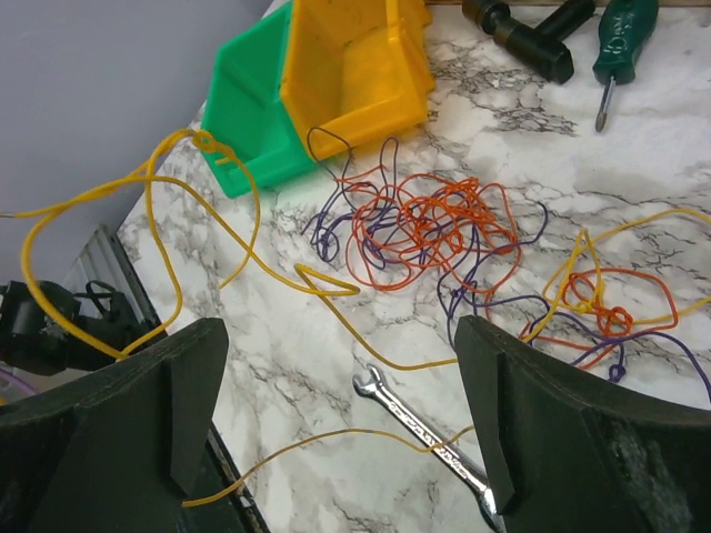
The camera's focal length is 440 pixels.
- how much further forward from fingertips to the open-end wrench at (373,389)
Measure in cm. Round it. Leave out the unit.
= 6
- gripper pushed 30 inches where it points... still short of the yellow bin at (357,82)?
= No.
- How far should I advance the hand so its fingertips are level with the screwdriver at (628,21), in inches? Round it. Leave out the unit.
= 9
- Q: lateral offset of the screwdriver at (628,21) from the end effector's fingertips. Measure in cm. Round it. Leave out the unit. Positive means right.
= +18
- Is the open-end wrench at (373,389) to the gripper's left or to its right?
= right
